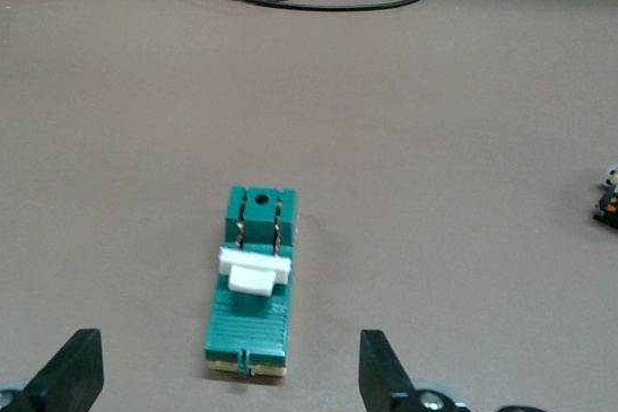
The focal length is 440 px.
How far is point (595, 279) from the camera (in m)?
0.281
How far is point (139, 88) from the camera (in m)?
0.432
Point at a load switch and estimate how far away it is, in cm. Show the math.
Position in the image: (253, 297)
Opposite edges: (243, 374), (259, 188)
Size in the image = √((259 − 243)² + (374 − 188)²) = 187 px
True size ≈ 10.8 cm
Distance = focal length × true size / size in the image = 440 × 10.8 / 187 = 25.4 cm
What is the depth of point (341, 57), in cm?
46.2
